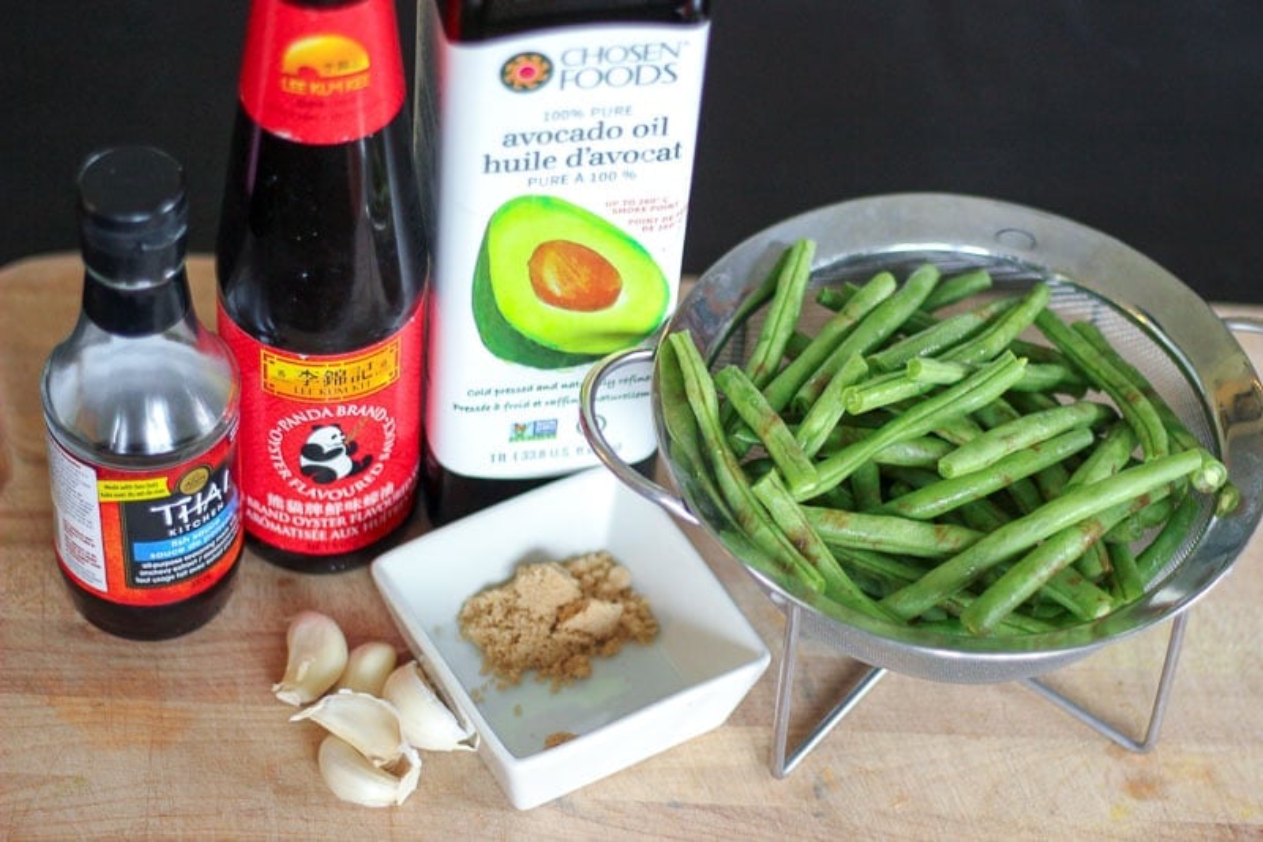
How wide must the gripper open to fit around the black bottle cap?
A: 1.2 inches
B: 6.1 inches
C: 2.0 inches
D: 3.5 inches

A

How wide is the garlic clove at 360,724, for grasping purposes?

0.6 inches

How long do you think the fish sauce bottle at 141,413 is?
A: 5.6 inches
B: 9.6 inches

A

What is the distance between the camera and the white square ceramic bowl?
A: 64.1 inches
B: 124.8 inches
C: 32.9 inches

C

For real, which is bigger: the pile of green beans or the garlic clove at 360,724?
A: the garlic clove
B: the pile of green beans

B

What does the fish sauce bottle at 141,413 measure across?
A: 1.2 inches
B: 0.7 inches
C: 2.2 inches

C

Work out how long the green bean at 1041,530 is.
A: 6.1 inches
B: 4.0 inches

B

